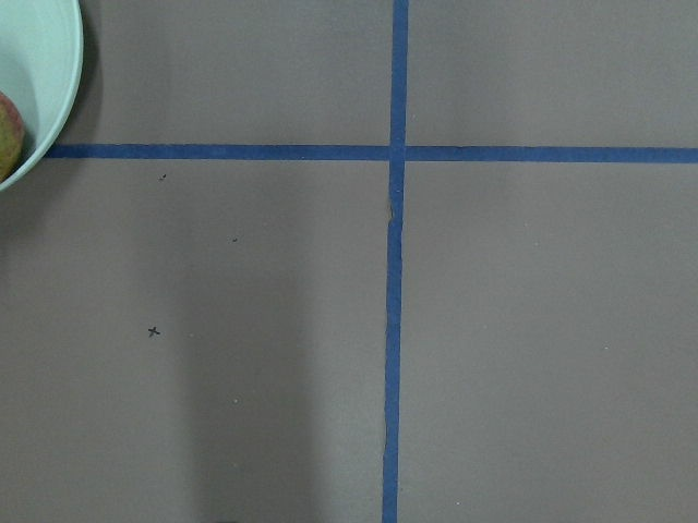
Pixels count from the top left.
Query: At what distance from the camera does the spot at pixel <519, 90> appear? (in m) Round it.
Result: ~0.34 m
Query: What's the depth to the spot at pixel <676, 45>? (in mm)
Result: ~334 mm
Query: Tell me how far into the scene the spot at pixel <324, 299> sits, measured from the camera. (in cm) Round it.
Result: ~35 cm
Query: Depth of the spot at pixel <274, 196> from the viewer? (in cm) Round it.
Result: ~35 cm
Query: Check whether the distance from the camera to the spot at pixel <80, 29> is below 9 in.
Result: Nope
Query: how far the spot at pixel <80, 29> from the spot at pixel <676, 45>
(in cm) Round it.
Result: ~39 cm
